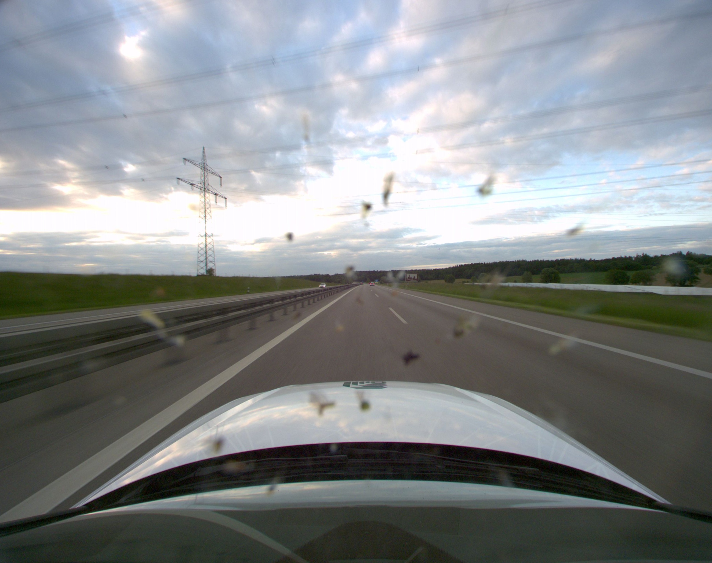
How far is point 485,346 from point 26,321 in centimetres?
2076

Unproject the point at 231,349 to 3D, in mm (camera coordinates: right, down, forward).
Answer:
(-3110, 1650, 6398)

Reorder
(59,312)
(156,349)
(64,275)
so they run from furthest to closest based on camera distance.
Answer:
(64,275) → (59,312) → (156,349)

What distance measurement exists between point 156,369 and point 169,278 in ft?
143

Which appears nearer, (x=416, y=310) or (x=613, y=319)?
(x=613, y=319)

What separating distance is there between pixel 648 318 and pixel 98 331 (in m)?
15.8

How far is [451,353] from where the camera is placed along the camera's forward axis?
217 inches

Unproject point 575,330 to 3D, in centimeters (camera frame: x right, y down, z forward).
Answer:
(654, 151, 811)

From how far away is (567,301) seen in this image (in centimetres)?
1426

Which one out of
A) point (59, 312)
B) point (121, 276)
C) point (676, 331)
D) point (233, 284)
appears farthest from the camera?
point (233, 284)

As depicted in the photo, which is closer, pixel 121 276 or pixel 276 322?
pixel 276 322

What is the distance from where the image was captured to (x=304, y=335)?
7.72m

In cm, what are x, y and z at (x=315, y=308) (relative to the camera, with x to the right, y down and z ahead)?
(-276, 169, 1604)

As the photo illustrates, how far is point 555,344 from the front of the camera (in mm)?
6353

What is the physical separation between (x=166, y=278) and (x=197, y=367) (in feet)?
144

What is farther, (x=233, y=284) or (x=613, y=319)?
(x=233, y=284)

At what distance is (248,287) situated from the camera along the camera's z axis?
5335cm

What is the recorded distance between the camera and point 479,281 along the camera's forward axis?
41637mm

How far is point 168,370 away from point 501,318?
35.8 feet

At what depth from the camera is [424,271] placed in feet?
207

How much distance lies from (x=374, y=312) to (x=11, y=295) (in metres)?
24.6

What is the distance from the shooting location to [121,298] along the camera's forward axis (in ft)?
79.9

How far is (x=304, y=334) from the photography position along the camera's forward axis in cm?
784
